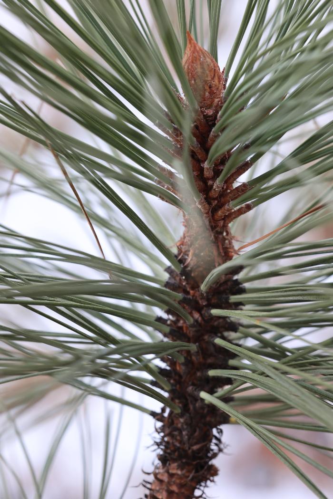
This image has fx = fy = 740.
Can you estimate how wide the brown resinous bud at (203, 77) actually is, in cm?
0.9 cm
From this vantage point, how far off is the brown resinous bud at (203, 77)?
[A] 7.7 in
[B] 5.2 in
[A] 7.7 in
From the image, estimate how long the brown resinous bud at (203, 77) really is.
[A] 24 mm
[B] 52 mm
[A] 24 mm
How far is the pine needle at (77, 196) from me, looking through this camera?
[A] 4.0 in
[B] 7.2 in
[B] 7.2 in
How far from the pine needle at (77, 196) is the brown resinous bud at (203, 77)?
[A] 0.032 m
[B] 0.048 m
[B] 0.048 m
